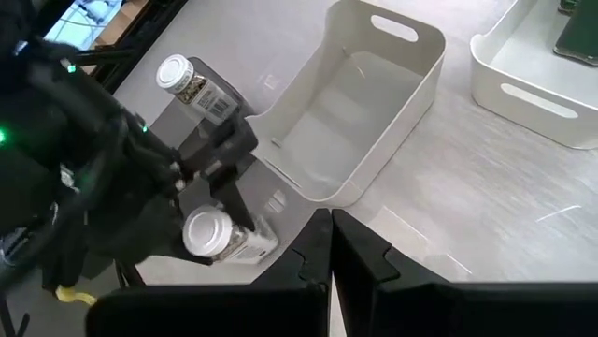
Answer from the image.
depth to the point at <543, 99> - 24.8 cm
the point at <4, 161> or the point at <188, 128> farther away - the point at <188, 128>
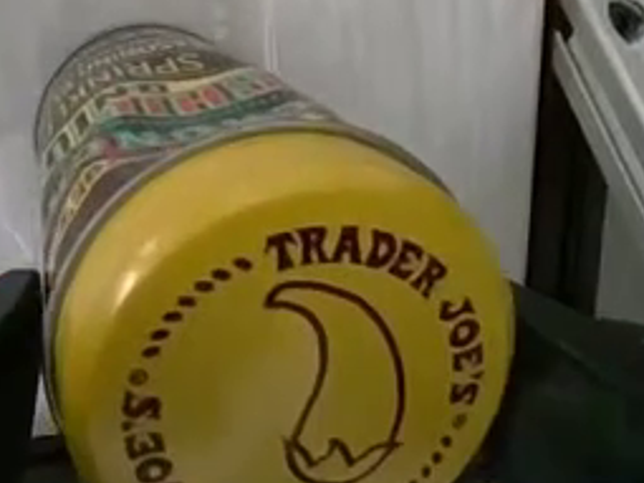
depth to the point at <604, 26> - 19.5 cm
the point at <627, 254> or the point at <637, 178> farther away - the point at <627, 254>
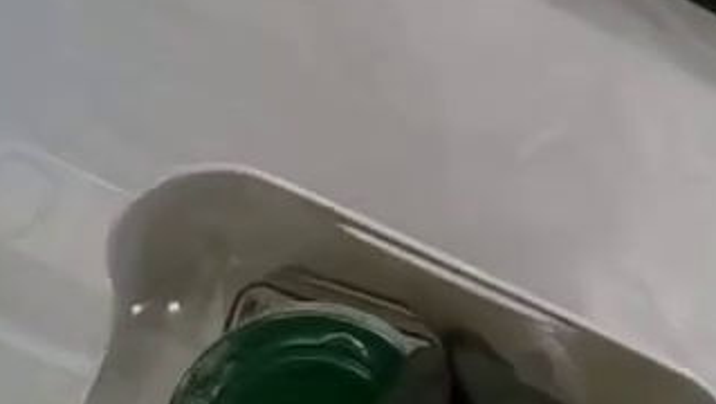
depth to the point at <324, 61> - 22.3 cm
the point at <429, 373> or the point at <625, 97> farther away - the point at <625, 97>
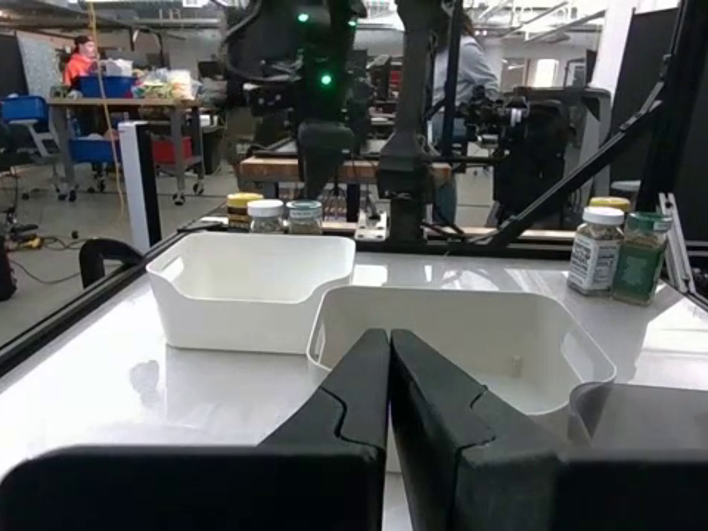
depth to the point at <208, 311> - 43.9 cm
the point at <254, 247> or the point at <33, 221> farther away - the point at <33, 221>
